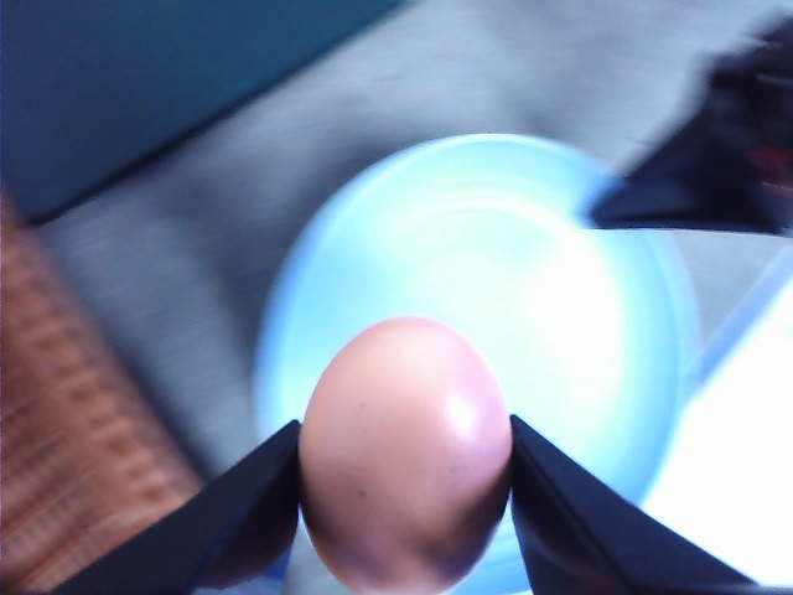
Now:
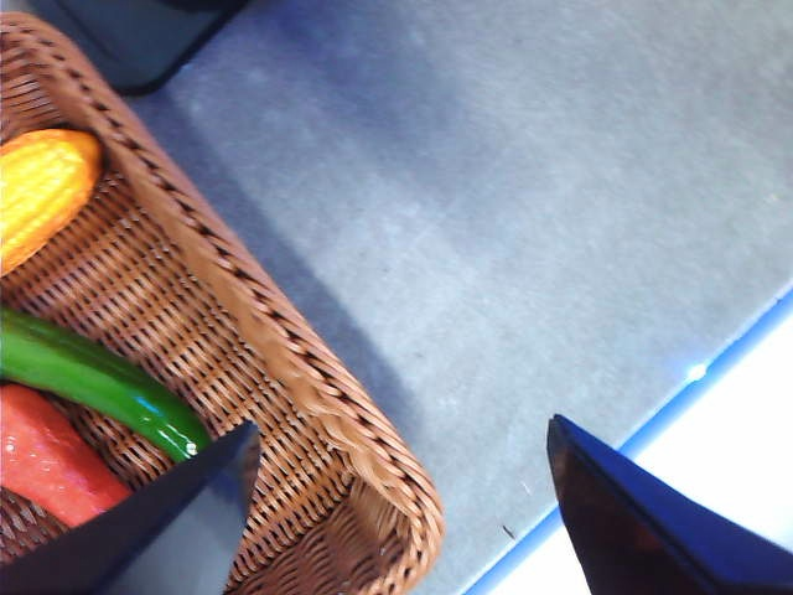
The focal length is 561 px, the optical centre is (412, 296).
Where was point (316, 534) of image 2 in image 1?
out of view
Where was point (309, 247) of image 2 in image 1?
[184, 403]
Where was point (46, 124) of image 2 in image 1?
out of view
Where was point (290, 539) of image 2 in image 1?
out of view
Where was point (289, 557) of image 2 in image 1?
out of view
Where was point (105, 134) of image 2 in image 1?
out of view
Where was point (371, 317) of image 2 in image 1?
hidden
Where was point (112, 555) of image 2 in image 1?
on the gripper
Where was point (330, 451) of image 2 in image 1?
out of view
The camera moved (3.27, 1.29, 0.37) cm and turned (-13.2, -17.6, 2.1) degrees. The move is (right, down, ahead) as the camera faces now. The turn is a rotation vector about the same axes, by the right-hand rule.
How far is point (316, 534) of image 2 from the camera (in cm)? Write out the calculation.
Same point in image 1: out of view, so can't triangulate
Depth by eye ≈ 27.9 cm
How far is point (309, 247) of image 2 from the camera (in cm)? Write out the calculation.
Same point in image 1: (184, 403)
Lens distortion: small
With the camera's turn undone = (184, 403) rotated by (13.2, 17.6, -2.1) degrees = (372, 273)
Disparity in x = 372 - 309 = 63 px
Pixels from centre = 372 - 412 = -40 px
Depth = (focal length * move right - pixels from centre * move ahead) / disparity = (561 * 3.27 - (-40) * 0.37) / 63 = (1834.47 - (-14.8)) / 63 = 1849.27 / 63 = 29.4 cm
